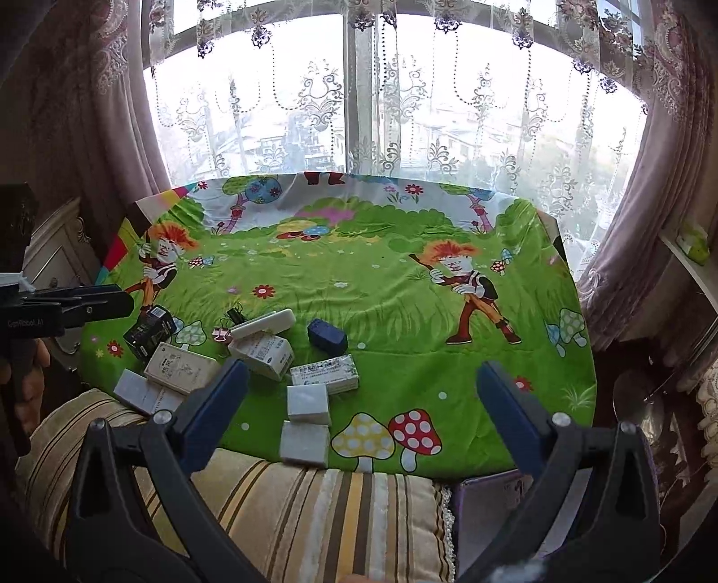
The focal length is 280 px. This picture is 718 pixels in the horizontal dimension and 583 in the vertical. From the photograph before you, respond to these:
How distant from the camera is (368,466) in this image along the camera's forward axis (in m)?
0.23

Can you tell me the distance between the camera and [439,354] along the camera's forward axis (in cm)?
33.9

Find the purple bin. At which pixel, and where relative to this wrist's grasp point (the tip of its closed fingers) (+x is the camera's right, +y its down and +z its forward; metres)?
(493, 498), offset (0.134, 0.191, 0.064)

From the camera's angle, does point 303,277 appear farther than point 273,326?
Yes

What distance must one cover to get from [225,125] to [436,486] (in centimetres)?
92.5

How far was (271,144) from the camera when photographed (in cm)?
70.3

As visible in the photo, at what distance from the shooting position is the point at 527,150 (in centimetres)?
62.3

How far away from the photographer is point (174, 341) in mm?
341

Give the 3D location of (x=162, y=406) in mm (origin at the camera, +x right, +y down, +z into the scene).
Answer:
(-226, 144, 224)

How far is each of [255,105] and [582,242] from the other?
46.60 inches

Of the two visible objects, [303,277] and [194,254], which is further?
[194,254]

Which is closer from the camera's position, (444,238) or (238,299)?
(238,299)

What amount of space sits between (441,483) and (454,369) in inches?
5.74

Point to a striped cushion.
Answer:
[313, 515]

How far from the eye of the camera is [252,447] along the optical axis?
242 millimetres

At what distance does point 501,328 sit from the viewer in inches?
14.51

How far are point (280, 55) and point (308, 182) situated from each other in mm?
375

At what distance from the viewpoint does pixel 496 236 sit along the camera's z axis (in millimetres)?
528

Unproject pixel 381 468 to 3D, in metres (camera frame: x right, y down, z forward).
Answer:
(0.018, 0.193, 0.231)
